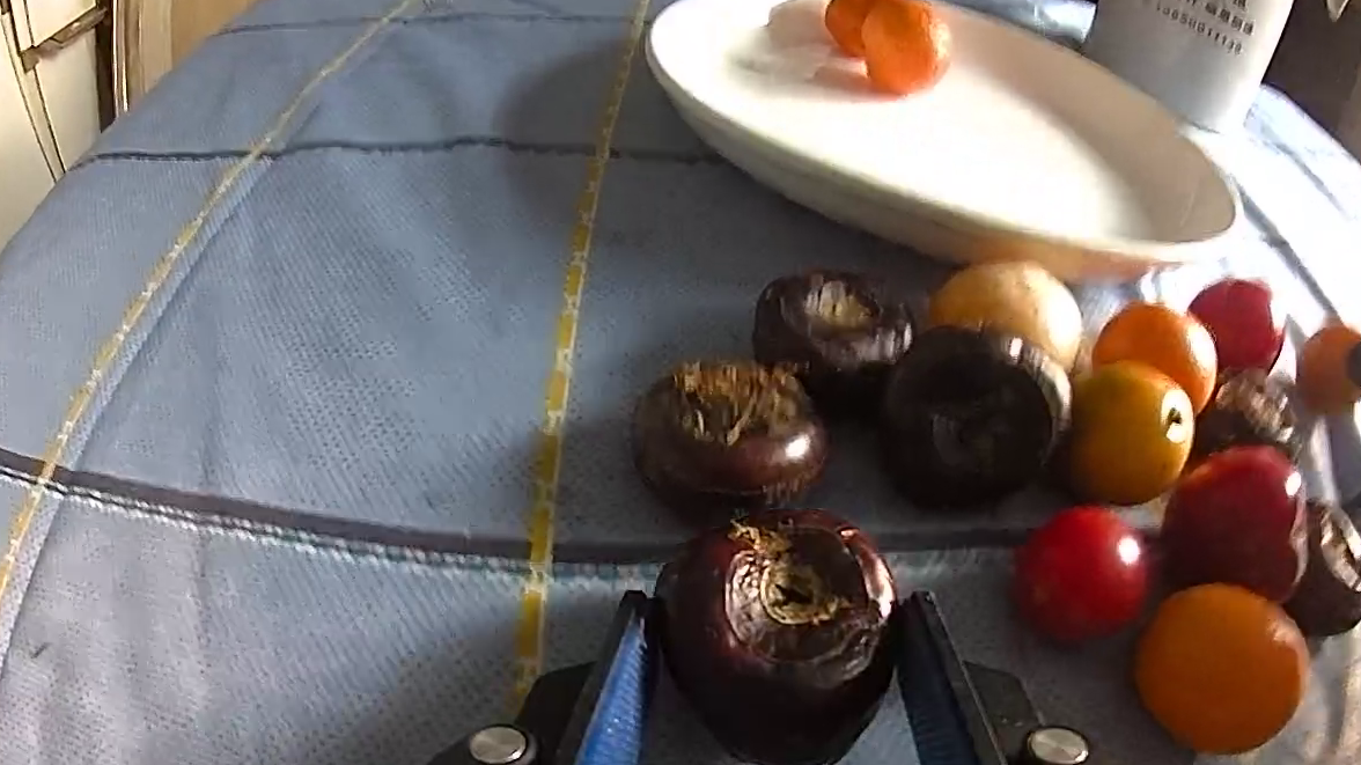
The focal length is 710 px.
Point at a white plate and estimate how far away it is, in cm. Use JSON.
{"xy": [1027, 153], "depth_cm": 29.3}
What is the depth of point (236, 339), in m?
0.163
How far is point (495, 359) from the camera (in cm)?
17.4
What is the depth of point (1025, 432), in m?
0.152
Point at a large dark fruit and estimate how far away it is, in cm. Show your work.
Pixel: (775, 607)
Endpoints: (661, 638), (883, 638)
Apparent size = 883 - 661 = 222 px
Physical size: about 3.6 cm
Distance from the camera = focal length * physical size / apparent size = 710 * 3.6 / 222 = 11.5 cm
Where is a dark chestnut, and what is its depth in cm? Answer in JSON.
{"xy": [833, 330], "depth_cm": 16.7}
